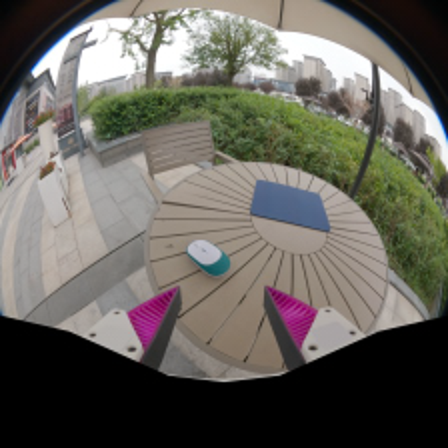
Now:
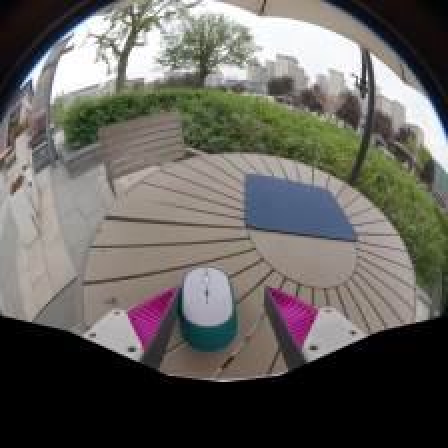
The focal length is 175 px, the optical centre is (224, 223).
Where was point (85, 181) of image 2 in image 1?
[116, 170]
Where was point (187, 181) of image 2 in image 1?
[216, 182]
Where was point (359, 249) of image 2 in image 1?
[329, 237]
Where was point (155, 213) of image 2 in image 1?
[195, 201]
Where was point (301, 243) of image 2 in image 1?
[283, 226]
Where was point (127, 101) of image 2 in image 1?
[157, 98]
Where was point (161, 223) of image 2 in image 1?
[199, 207]
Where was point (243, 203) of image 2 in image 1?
[250, 199]
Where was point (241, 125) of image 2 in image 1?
[265, 129]
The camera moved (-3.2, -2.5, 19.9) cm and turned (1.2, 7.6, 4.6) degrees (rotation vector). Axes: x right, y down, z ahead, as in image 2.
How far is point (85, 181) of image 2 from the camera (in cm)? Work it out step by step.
Same point in image 1: (116, 170)
Lens distortion: too large to triangulate
Estimated depth ≈ 178.3 cm
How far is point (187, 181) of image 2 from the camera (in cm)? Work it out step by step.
Same point in image 1: (216, 182)
Lens distortion: small
Corrected for the turn = (216, 182) rotated by (-1.2, -7.6, -4.6) degrees = (189, 187)
Shift in y = 187 − 181 = 6 px, too small to triangulate
Estimated depth ≈ 39.6 cm
